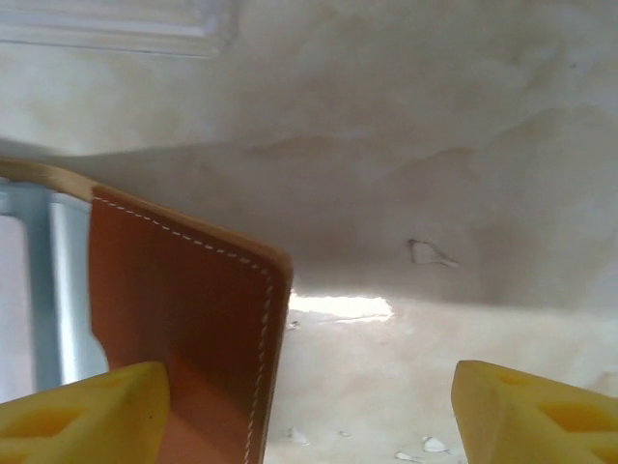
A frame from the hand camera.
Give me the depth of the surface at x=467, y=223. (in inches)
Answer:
The camera is separated from the surface at x=467, y=223 by 4.2 inches.
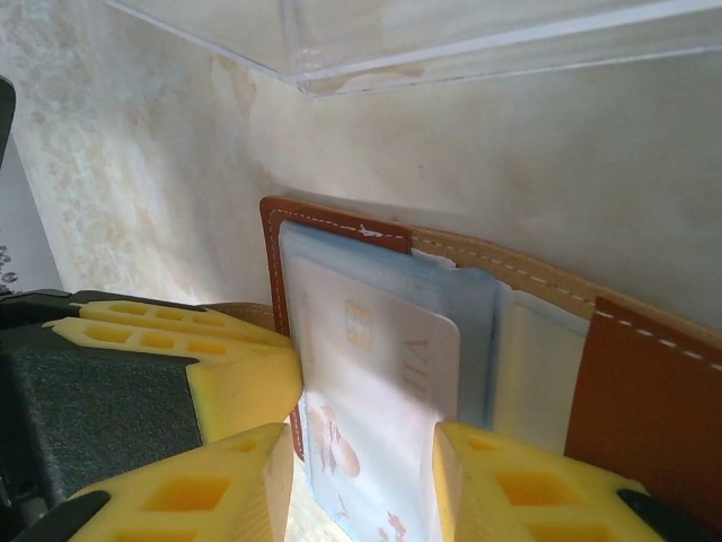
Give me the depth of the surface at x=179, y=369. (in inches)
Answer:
The camera is separated from the surface at x=179, y=369 by 3.9 inches.
